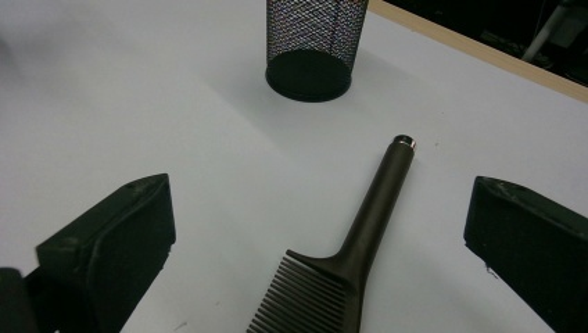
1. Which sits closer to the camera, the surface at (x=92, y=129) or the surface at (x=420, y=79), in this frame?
The surface at (x=92, y=129).
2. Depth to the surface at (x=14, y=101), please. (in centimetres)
24.8 centimeters.
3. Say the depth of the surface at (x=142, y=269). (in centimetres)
6.9 centimeters.
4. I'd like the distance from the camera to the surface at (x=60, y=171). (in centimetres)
20.4 centimeters.
